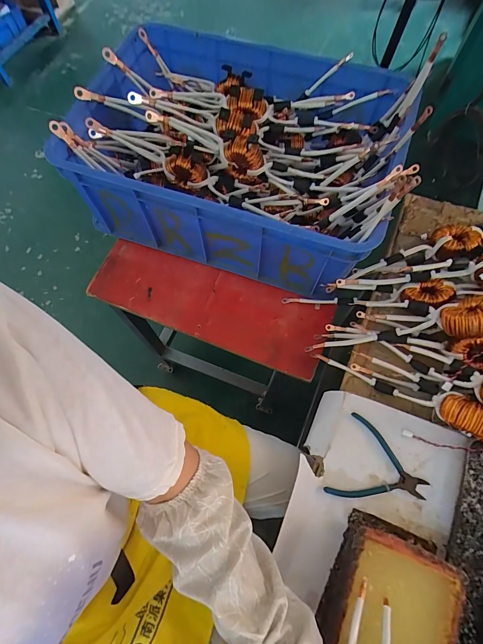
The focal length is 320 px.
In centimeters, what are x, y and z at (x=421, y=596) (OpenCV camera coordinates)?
(22.1, 33.8, 38.6)

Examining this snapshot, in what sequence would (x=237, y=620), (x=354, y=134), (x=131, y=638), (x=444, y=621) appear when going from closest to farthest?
(x=237, y=620)
(x=444, y=621)
(x=131, y=638)
(x=354, y=134)

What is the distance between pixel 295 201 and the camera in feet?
2.047

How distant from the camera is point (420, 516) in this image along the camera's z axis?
1.533 ft

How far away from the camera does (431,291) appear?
59.0 cm

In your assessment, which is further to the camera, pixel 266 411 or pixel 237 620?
pixel 266 411

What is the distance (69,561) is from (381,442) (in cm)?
44.9

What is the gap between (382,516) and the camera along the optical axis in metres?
0.464

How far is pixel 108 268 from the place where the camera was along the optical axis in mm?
728

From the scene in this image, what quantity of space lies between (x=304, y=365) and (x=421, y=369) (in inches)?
7.84

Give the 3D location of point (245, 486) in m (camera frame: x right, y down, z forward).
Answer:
(0.006, 0.275, 0.522)

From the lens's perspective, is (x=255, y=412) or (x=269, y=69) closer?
(x=269, y=69)

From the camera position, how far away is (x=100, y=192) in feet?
2.024

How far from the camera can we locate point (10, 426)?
0.157 meters

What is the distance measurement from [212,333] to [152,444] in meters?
0.417

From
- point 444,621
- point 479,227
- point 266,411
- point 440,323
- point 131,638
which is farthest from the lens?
point 266,411

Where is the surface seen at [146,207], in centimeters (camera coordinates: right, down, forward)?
(-18.2, -21.7, 61.4)

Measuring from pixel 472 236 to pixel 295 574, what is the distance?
0.645 metres

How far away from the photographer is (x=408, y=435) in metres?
0.504

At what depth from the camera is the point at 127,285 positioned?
0.707m

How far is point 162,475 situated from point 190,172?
0.573 metres

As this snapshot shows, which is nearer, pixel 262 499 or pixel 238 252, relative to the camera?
pixel 262 499

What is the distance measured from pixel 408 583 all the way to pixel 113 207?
78.0 cm
